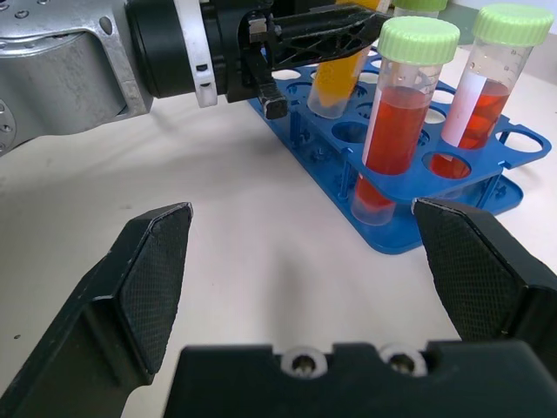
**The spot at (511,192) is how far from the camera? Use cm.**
23.6 cm, roughly.

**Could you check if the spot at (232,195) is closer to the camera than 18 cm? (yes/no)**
No

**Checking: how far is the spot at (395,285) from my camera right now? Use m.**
I'd estimate 0.184 m.

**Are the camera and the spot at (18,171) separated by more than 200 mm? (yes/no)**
Yes

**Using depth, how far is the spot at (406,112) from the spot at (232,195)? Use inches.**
That's roughly 4.8 in.

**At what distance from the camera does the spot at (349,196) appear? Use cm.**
Somewhere near 23.1 cm.

